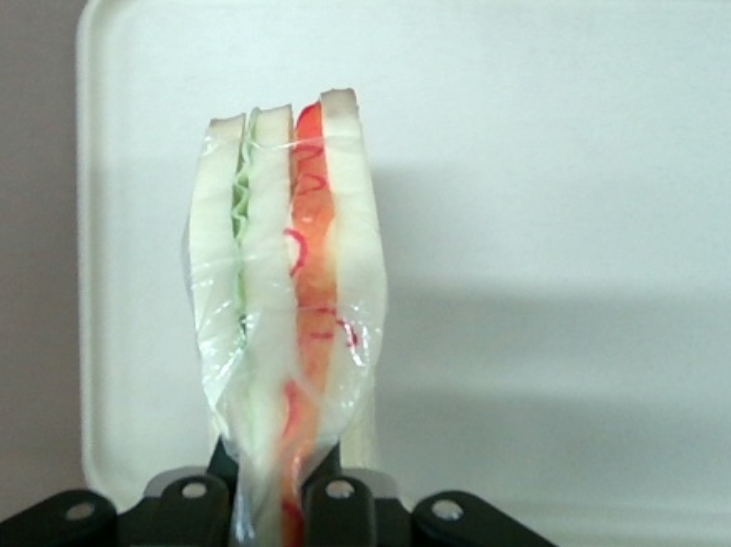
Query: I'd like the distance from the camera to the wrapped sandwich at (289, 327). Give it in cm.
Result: 13.3 cm.
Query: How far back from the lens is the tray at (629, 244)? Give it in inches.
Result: 11.8 in.
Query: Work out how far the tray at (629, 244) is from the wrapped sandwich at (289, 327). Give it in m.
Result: 0.217 m.
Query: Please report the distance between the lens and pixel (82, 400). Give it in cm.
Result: 32.0 cm.
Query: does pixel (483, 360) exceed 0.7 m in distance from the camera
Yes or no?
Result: No.
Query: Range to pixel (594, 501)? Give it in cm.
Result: 32.0 cm.
